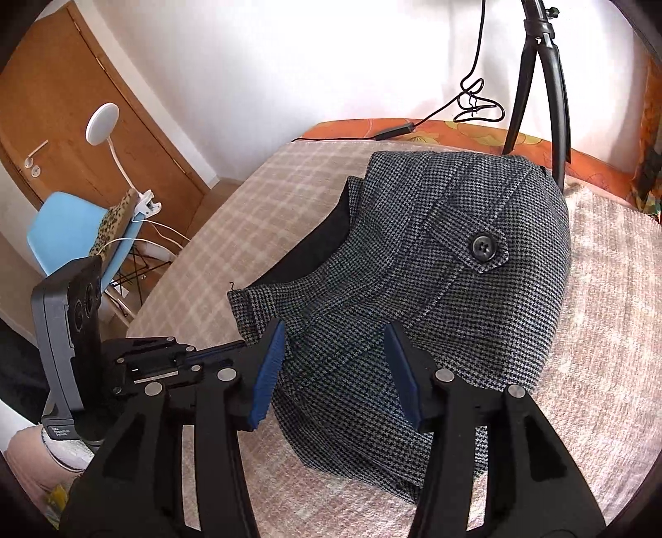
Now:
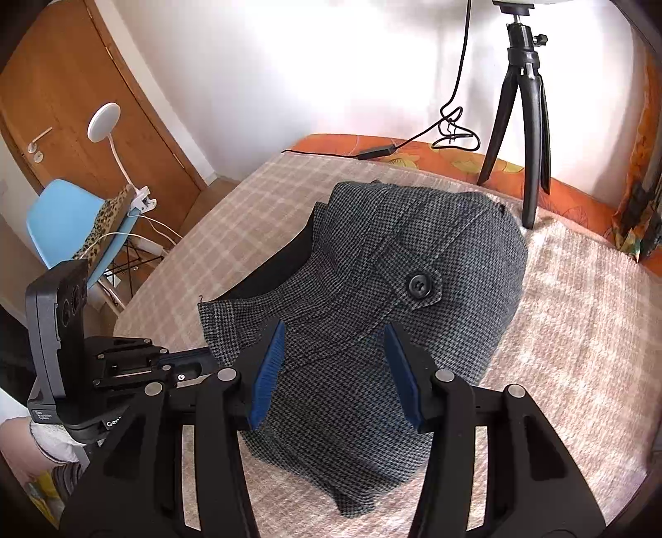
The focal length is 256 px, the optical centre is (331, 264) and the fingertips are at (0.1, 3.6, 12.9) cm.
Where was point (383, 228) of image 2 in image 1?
[433, 193]
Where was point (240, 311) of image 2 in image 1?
[279, 297]
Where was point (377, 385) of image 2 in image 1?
[459, 360]
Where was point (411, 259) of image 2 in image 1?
[469, 221]
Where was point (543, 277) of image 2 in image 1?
[582, 240]
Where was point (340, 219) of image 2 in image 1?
[382, 188]
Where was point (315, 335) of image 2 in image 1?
[372, 315]
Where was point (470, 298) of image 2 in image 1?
[537, 255]
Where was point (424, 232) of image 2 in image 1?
[478, 193]
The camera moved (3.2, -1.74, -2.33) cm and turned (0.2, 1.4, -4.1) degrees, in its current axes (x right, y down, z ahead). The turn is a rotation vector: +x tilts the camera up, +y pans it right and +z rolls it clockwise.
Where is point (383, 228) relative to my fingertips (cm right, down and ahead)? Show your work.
In image 1: (433, 193)
Lens distortion: too large to triangulate
Depth by eye ≈ 19.5 cm
Right of the camera ≈ 4.1 cm
Down from the camera ≈ -2.8 cm
From the fingertips = (right, down, depth) − fingertips = (4.1, -2.8, 19.5) − (0.1, 3.6, 12.9) = (4.0, -6.4, 6.6) cm
Between the fingers? no
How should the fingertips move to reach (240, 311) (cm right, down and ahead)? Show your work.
In image 1: (279, 297)
Lens distortion: too large to triangulate
Depth by eye ≈ 19.5 cm
Right of the camera ≈ -7.3 cm
Down from the camera ≈ 3.8 cm
From the fingertips = (right, down, depth) − fingertips = (-7.3, 3.8, 19.5) − (0.1, 3.6, 12.9) = (-7.4, 0.2, 6.6) cm
Between the fingers? no
